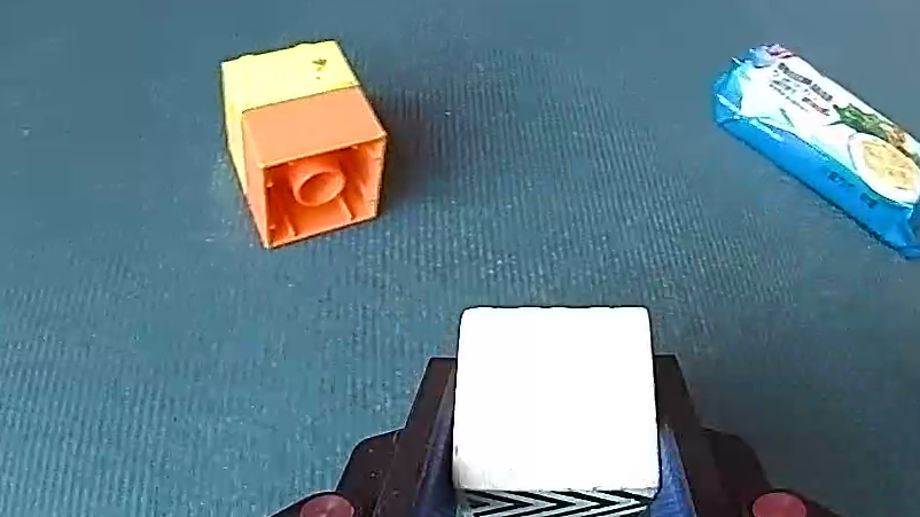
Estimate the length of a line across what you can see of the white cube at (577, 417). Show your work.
Real span ≈ 3.0 cm
Edge pixels: (454, 417), (655, 417)
Apparent span = 655 − 454 = 201 px
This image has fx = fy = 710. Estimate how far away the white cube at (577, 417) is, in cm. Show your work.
Distance = focal length × real span ÷ apparent span = 710 × 3.0 ÷ 201 = 10.6 cm
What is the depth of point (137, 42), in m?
0.202
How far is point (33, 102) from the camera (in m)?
0.173
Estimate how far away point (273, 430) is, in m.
0.141
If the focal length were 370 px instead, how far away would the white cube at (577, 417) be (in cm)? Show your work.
Distance = focal length × real span ÷ apparent span = 370 × 3.0 ÷ 201 = 5.5 cm
